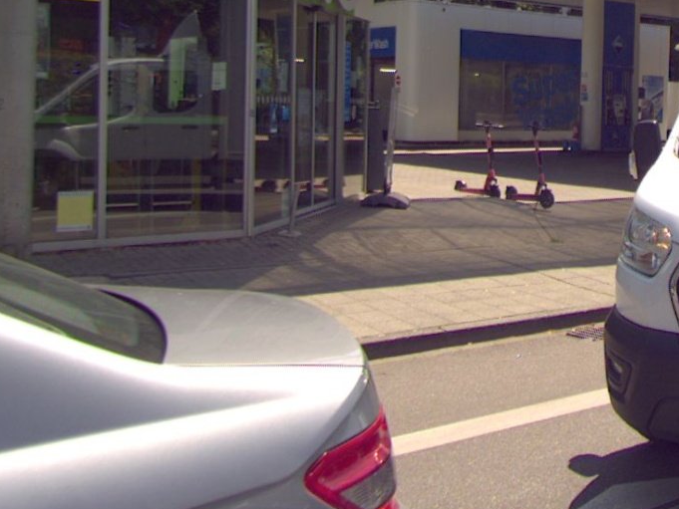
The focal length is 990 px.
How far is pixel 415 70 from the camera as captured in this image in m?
30.8

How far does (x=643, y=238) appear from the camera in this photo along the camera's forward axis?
13.8 ft

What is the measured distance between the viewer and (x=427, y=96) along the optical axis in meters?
31.1

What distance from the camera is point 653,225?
4.08m

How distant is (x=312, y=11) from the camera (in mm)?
11722

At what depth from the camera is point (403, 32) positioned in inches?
1223

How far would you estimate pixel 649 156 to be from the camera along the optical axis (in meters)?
4.88
